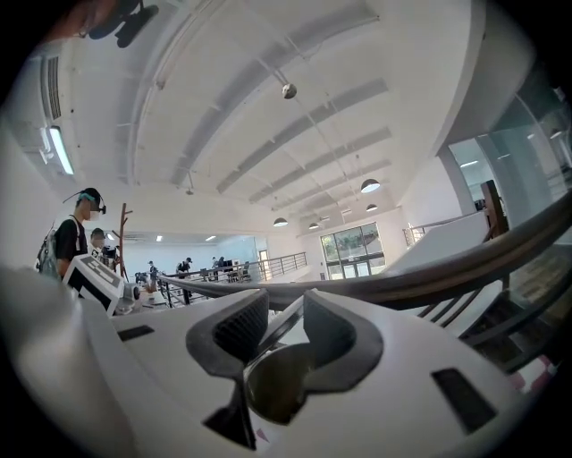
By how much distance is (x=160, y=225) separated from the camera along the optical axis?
9.772ft

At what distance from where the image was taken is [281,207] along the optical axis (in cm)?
606.4

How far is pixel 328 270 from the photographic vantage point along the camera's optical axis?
5862 mm

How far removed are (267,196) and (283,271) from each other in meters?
3.167

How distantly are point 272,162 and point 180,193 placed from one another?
3051 millimetres

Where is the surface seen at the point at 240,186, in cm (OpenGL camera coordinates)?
(-158.8, 136.1, -453.3)

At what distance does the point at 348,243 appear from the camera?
5.565 meters

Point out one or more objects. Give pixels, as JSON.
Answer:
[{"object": "dark round hollow", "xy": [275, 382]}]

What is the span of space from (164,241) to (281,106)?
18.244ft

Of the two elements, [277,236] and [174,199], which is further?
[277,236]

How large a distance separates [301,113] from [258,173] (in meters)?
2.223

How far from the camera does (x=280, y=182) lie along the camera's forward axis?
15.682 ft

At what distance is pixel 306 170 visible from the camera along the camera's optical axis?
14.015ft

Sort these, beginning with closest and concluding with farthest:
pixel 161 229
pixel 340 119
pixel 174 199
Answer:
pixel 340 119 → pixel 161 229 → pixel 174 199

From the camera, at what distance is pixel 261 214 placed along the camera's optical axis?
5.793 meters

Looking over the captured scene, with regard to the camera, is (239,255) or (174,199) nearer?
(174,199)

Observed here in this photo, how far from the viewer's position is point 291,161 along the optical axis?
391.9 centimetres

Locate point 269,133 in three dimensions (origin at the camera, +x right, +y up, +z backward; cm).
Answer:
(-38.5, 217.4, -283.1)
